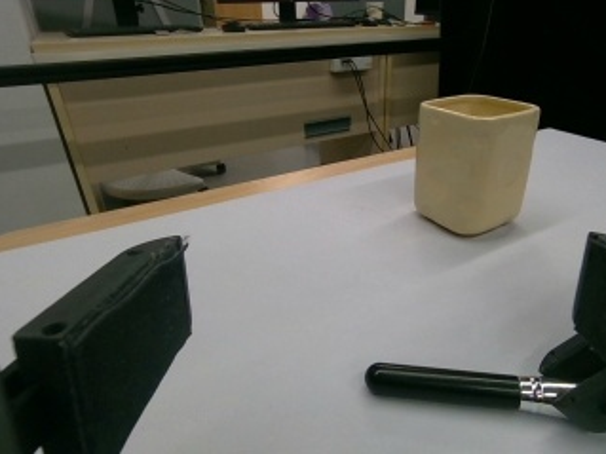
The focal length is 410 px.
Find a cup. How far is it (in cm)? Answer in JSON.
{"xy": [475, 164], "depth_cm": 33.8}
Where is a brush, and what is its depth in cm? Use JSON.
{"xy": [439, 384], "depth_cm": 21.5}
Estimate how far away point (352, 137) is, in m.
1.937
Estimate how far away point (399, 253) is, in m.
0.357
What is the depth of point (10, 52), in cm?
106.0
